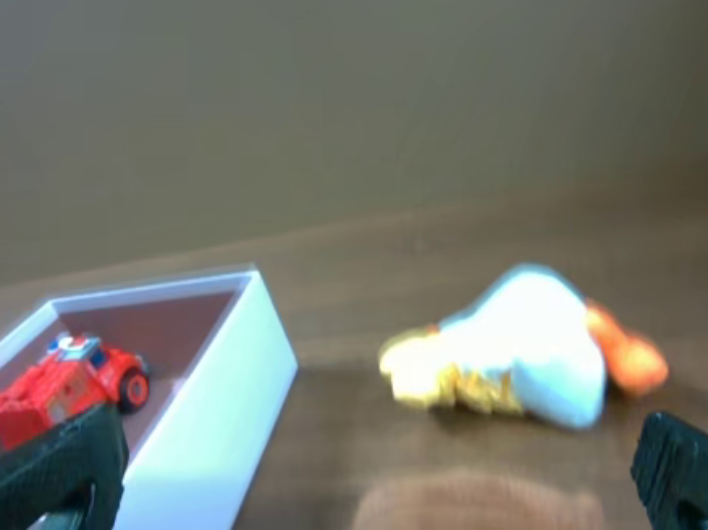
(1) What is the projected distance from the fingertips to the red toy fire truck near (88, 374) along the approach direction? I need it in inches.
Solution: 8.7 in
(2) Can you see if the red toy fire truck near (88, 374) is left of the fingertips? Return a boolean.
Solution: true
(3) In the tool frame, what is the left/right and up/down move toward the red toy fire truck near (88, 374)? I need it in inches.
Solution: left by 8.4 in / down by 6.7 in
